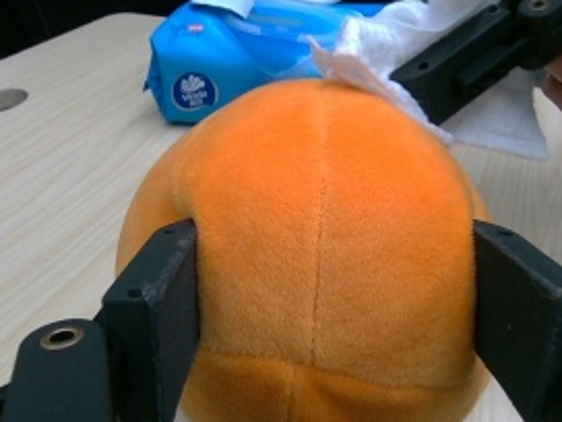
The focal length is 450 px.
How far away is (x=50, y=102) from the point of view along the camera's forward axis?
0.40m

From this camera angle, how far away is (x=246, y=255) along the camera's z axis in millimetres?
83

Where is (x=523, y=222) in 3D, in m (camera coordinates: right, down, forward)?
(0.143, 0.007, 0.260)

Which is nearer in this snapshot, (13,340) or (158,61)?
(13,340)

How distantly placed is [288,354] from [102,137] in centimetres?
31.8

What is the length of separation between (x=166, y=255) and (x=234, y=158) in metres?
0.02

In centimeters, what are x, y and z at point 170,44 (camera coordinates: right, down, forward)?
(-7.9, -11.9, 32.5)

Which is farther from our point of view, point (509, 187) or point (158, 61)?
point (158, 61)

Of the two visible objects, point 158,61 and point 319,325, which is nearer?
point 319,325

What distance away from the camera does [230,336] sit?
0.08 meters

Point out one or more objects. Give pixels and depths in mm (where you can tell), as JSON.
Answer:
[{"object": "ball", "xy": [329, 261], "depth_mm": 81}, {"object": "wipe", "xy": [482, 106]}]

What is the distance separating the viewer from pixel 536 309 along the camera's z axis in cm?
7.1

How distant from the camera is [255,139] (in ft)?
0.30

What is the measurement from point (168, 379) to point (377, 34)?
0.10 meters

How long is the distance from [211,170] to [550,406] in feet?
0.23

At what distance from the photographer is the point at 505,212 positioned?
26.7 centimetres

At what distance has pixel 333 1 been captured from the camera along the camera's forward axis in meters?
0.39

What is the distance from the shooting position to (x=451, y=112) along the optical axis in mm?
137
